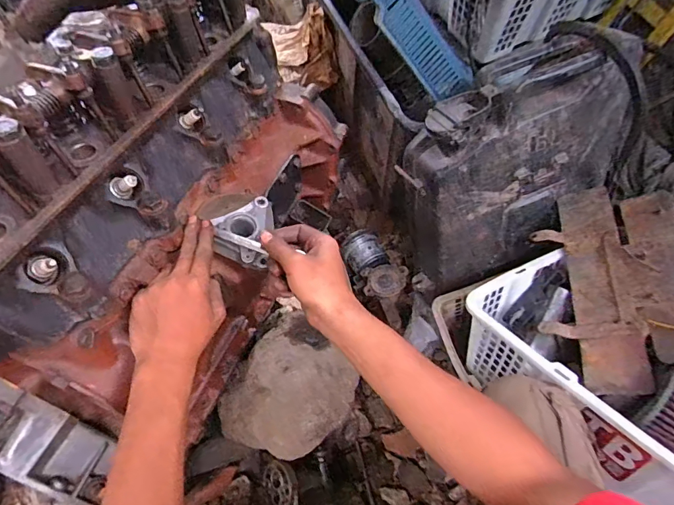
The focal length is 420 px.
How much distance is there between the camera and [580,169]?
2.272 ft

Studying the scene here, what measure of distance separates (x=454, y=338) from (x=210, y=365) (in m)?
0.47

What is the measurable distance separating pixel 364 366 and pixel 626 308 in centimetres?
38.2

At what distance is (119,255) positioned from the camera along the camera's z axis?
0.42 m

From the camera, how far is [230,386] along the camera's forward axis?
71.3 centimetres

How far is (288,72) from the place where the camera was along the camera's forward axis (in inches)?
38.41

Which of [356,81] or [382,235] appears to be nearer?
[356,81]

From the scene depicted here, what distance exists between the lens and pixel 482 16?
0.70 metres

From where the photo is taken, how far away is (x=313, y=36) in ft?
3.05

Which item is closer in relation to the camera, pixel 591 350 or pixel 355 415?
pixel 591 350

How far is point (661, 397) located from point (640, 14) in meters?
0.68

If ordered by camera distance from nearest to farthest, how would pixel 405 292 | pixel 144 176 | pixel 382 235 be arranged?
pixel 144 176 → pixel 405 292 → pixel 382 235

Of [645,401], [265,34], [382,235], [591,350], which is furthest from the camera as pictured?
[382,235]

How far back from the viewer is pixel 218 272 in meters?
0.52

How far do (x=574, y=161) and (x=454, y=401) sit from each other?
1.518 feet

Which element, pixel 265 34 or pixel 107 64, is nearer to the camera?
pixel 107 64

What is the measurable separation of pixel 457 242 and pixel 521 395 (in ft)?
0.89

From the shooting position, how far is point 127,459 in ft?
1.11

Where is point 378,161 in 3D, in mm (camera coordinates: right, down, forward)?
(90, -196, 932)

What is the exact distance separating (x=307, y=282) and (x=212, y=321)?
0.358ft

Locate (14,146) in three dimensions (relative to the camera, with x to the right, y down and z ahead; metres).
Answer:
(-0.252, -0.083, 0.333)

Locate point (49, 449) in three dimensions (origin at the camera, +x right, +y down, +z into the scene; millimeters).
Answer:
(-300, 206, 430)

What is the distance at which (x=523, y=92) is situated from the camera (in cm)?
56.1
